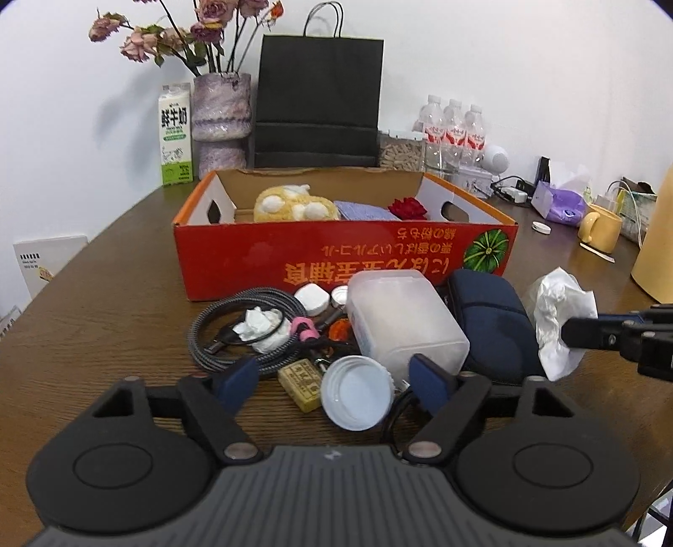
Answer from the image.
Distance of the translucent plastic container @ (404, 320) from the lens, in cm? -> 19.4 cm or so.
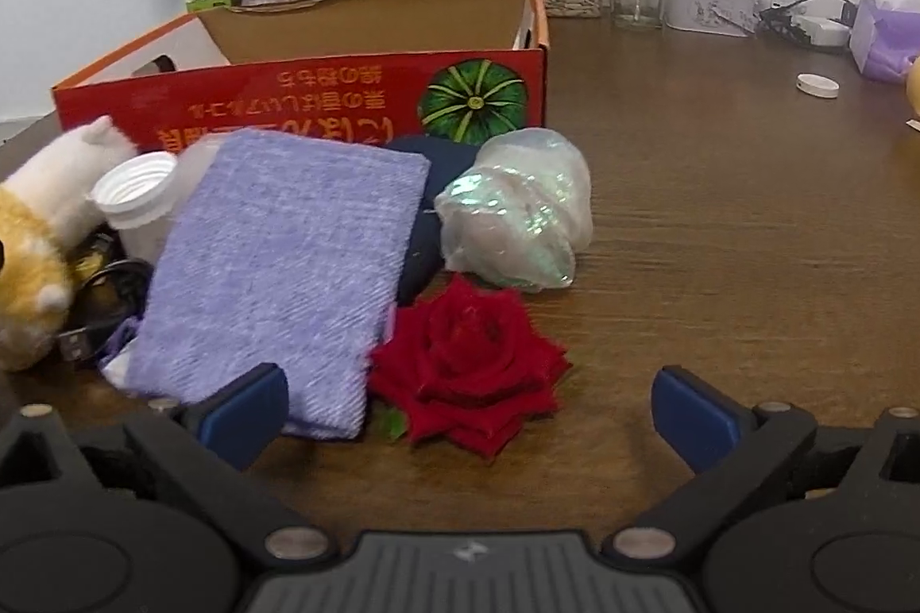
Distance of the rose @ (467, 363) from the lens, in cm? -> 16.9 cm or so.
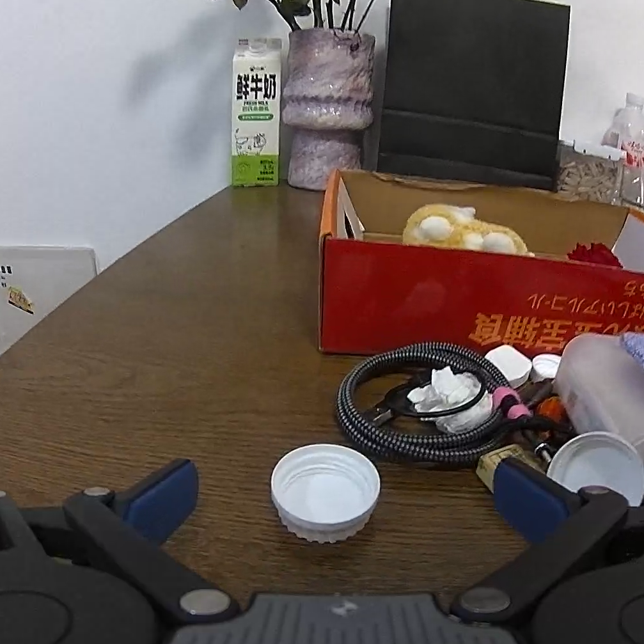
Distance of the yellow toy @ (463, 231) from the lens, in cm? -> 35.9 cm or so.
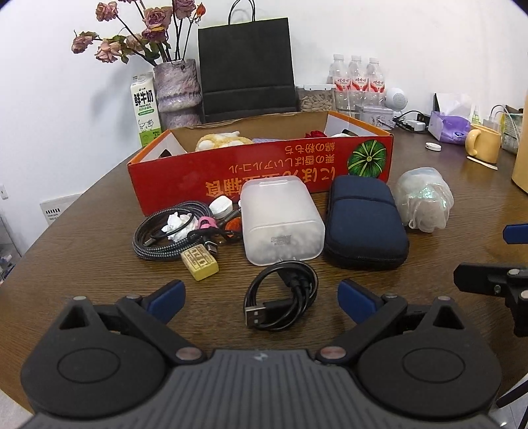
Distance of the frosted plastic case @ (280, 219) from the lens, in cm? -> 18.8 cm or so.
